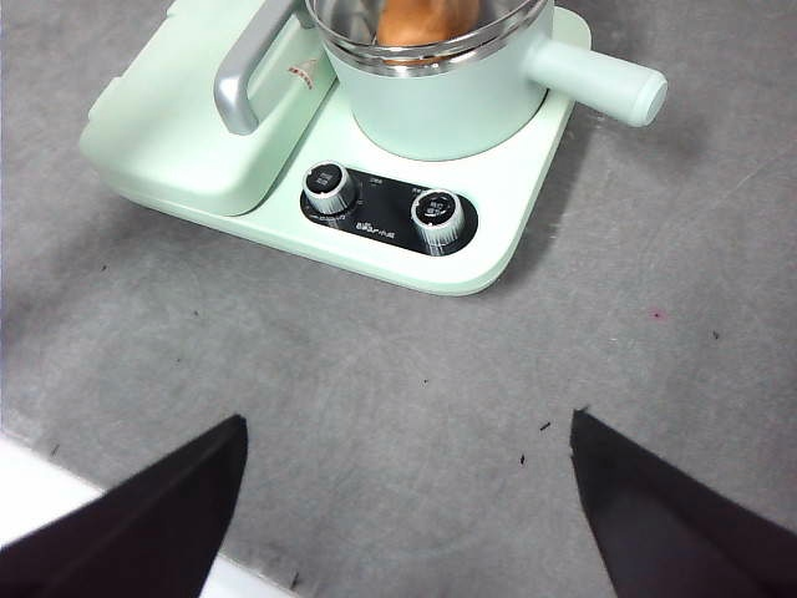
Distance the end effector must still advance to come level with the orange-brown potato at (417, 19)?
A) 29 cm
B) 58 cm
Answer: A
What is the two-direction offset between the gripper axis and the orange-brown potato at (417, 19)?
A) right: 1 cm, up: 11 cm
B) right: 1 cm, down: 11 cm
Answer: A
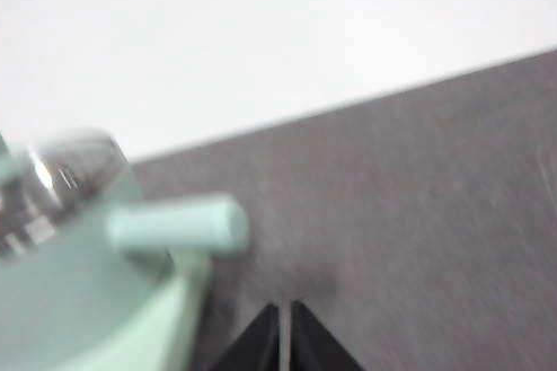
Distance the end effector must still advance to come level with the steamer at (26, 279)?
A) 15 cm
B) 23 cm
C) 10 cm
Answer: A
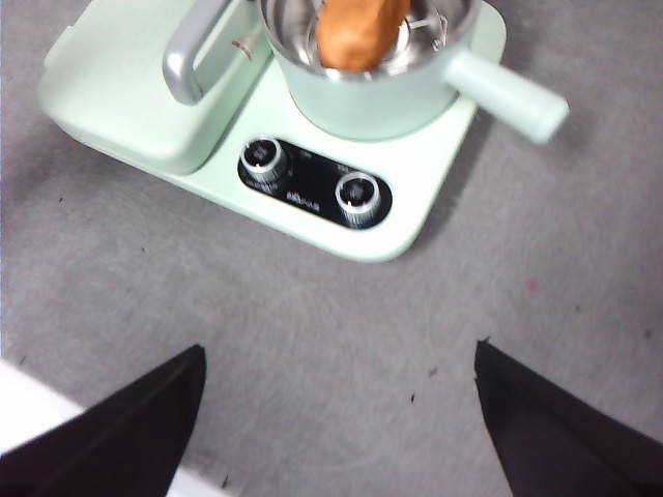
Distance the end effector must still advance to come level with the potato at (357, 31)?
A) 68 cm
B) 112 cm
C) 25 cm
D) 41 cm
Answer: C
